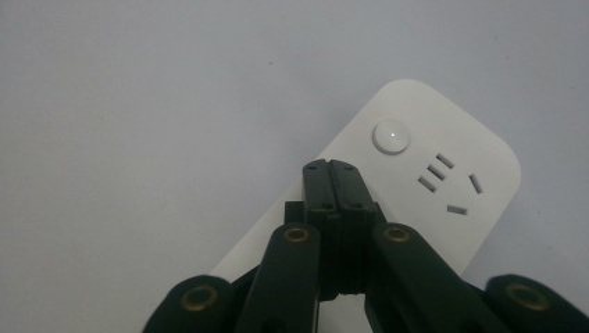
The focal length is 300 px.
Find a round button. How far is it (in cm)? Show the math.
Location: (391, 138)
Edge pixels: (378, 124), (403, 150)
Size in the image = sqrt((403 - 378)**2 + (150 - 124)**2) = 36 px
Actual size ~ 1.4 cm
Depth = focal length * actual size / size in the image = 300 * 1.4 / 36 = 11.7 cm
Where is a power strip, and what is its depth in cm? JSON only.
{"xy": [438, 167], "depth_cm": 11.8}
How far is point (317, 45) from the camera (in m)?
0.17
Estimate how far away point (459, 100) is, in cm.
16.5
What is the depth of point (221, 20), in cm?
17.4
